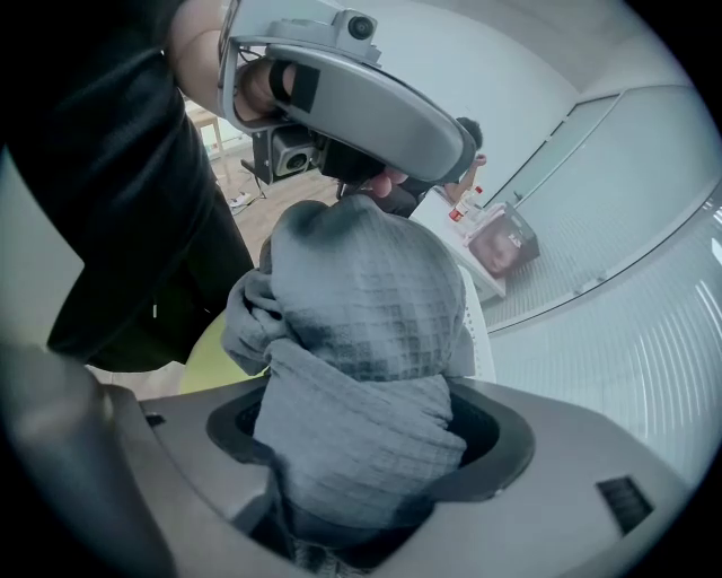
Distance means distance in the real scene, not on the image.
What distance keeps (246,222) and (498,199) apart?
9.521 ft

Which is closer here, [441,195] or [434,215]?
[434,215]

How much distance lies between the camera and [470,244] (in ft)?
2.361

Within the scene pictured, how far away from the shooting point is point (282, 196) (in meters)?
1.467

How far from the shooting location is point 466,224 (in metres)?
0.824

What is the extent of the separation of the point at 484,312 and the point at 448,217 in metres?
0.547

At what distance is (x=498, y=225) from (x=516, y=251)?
139mm

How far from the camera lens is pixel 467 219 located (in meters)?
0.858

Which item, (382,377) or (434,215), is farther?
(434,215)

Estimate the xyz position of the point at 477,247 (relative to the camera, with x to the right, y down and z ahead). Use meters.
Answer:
(0.533, -0.190, 0.702)

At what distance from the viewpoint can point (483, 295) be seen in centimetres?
78.5

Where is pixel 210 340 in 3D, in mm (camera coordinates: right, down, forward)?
(-338, 114, 290)

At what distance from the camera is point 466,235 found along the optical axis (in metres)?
0.723

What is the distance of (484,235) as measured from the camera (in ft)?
2.144

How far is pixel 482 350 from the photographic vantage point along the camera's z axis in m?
0.272

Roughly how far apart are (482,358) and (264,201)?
1.872 m

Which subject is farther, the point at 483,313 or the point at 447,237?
the point at 483,313

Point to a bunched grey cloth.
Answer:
[372,327]
